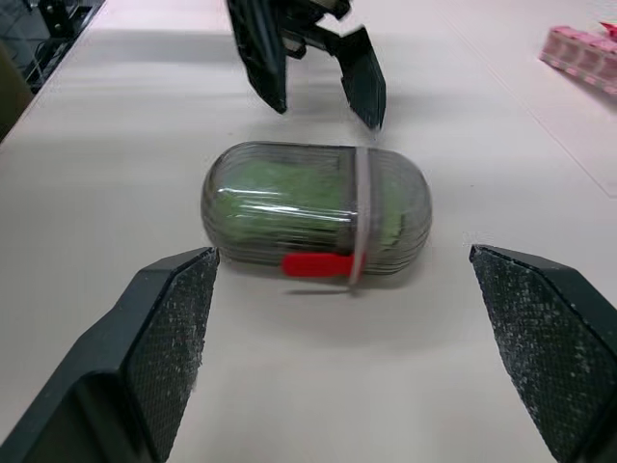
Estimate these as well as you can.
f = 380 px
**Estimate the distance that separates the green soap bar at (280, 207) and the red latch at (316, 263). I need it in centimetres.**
It comes to 2.8 centimetres.

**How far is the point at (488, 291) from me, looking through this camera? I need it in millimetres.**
Roughly 95 millimetres from the viewpoint.

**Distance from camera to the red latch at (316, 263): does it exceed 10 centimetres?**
yes

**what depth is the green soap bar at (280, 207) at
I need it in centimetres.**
Its depth is about 15.8 centimetres.

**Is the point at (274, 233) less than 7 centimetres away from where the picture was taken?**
no

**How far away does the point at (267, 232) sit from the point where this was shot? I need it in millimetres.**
Maybe 159 millimetres.

